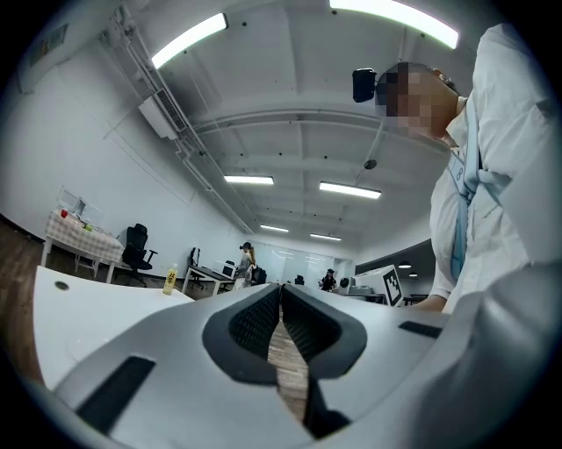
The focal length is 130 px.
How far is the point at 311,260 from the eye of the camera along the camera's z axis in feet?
17.56

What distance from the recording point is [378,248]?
4031mm

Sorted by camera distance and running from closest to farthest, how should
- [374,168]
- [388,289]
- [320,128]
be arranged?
[388,289] → [320,128] → [374,168]

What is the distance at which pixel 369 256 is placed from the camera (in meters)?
4.48

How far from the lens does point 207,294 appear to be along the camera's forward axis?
3.03m

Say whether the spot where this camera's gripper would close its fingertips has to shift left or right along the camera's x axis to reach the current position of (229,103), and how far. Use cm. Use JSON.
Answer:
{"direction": "left", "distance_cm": 91.4}

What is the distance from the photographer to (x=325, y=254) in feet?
17.74

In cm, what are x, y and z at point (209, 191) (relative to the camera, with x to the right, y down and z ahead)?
(-214.7, -92.5, 365.0)

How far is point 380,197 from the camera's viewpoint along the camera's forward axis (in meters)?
3.22

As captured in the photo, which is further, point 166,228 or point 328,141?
point 166,228

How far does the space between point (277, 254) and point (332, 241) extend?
8.064 ft

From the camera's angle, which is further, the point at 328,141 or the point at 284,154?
the point at 284,154

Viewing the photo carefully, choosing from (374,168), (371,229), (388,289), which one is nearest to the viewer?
(388,289)

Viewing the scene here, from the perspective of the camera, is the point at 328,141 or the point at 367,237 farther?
the point at 367,237

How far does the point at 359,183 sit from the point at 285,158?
78.36 inches

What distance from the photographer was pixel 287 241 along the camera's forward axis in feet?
18.66

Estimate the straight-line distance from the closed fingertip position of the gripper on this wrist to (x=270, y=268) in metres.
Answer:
5.54

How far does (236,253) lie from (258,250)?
1.06 m

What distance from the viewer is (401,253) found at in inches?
115.43

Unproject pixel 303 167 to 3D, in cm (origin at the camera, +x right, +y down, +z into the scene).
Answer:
(54.3, -135.4, 307.6)

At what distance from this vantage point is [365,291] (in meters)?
0.16

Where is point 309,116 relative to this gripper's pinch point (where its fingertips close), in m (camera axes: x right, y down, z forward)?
(0.482, -1.889, 1.795)

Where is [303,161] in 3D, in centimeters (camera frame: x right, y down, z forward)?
(52.9, -144.4, 297.0)

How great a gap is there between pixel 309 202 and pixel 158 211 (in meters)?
4.36

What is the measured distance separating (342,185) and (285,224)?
3.93 meters

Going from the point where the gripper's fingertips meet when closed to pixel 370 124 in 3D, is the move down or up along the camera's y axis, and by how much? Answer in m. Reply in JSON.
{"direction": "up", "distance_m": 1.700}

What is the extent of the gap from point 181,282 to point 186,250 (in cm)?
93.7
